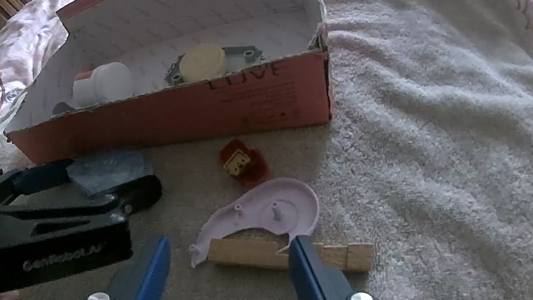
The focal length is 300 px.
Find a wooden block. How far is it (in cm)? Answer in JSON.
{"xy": [250, 254], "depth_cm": 13.5}
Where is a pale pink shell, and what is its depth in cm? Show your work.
Pixel: (269, 210)
Edges: (200, 231), (318, 200)
Apparent size = √((318 − 200)² + (231 − 200)²) = 122 px
True size ≈ 6.3 cm
Distance from the camera = focal length × true size ÷ apparent size = 300 × 6.3 ÷ 122 = 15.5 cm
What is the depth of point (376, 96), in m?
0.179
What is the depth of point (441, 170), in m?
0.133
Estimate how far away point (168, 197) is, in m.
0.181
